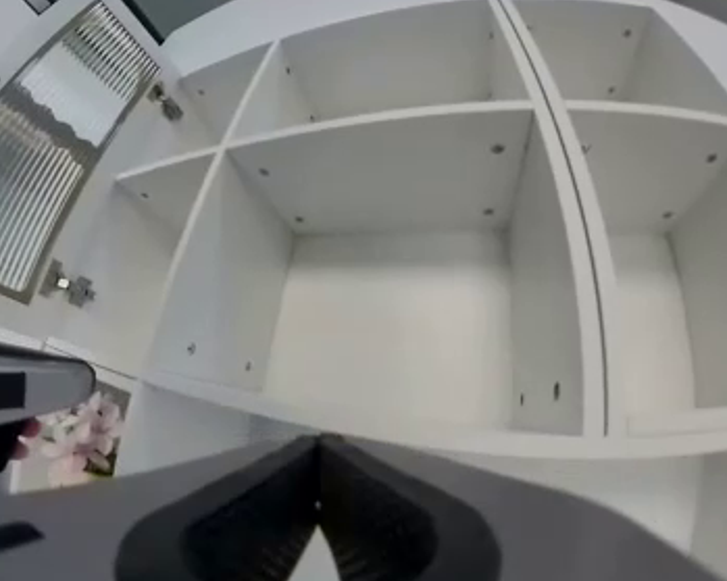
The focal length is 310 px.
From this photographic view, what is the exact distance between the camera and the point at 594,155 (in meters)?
0.315

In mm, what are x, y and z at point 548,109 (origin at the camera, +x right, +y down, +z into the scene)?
(196, -182, 277)

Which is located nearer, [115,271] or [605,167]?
[605,167]

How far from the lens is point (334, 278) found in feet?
1.766

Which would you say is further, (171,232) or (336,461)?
(171,232)

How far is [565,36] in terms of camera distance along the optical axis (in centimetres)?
40.8

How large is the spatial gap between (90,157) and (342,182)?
0.446 metres

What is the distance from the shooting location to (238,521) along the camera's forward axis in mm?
63

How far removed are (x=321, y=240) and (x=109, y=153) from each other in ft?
1.424

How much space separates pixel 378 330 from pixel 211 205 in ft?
0.989

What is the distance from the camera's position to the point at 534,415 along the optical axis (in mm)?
296

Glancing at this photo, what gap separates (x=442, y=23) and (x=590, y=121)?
0.346 metres

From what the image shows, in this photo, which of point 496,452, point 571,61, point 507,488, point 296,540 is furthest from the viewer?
point 571,61

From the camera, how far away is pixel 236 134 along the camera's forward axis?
1.305ft

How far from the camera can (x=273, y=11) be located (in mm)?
1216

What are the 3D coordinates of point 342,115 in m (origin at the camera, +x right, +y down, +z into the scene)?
(-0.040, -0.400, 0.657)

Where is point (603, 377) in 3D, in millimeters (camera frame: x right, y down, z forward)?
(161, 59, 185)

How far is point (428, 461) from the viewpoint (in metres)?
0.086

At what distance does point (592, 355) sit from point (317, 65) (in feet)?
2.133

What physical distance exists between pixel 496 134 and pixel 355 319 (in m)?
0.328

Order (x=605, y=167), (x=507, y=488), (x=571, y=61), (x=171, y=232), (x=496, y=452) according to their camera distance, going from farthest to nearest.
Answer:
1. (x=171, y=232)
2. (x=571, y=61)
3. (x=605, y=167)
4. (x=496, y=452)
5. (x=507, y=488)

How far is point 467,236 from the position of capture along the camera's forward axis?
0.503m

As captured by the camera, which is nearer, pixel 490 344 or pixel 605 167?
pixel 605 167
